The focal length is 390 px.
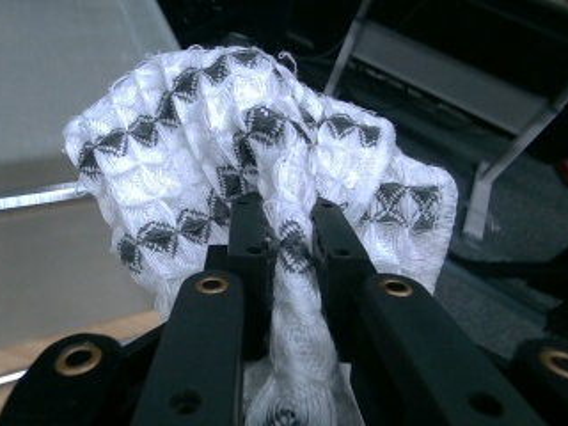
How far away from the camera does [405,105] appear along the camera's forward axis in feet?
6.200

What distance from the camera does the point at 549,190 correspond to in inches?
68.28

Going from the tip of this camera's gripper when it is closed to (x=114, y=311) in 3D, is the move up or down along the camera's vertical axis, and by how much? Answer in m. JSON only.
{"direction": "down", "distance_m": 0.073}

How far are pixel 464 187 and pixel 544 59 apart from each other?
0.496m

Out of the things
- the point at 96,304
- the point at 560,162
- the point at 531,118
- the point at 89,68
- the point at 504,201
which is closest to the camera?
the point at 89,68

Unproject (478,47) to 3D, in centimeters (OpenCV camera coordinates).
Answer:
(68.2, -58.7, 142.2)

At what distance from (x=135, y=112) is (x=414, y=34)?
1603 mm

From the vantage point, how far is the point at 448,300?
3.959ft

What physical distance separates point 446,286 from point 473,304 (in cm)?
8.8

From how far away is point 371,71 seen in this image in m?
1.992

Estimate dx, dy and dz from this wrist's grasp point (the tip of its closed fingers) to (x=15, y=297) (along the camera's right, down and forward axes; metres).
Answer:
(-0.217, 0.060, 0.180)

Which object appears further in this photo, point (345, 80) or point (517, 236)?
point (345, 80)

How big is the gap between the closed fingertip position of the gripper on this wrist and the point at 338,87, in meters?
1.684

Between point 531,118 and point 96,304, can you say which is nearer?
point 96,304

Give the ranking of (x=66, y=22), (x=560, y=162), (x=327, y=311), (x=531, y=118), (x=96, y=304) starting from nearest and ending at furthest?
(x=327, y=311), (x=66, y=22), (x=96, y=304), (x=531, y=118), (x=560, y=162)

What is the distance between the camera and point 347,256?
0.244 feet

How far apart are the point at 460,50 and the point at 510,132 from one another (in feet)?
1.172

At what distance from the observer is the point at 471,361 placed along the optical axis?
2.20 inches

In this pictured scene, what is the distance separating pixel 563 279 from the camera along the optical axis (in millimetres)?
1142

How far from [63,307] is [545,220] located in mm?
1761

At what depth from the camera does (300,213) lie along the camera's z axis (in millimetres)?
82

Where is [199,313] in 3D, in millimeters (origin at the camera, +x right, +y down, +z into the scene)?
(-14, 16, 61)

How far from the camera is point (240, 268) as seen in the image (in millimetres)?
73

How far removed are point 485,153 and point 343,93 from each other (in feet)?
2.248

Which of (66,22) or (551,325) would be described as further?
(551,325)

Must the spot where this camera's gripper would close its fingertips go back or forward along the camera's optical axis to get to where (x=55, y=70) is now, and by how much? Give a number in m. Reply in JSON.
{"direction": "forward", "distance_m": 0.093}

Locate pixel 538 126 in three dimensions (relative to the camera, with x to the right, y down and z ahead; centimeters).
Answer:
(87.1, -29.6, 140.3)
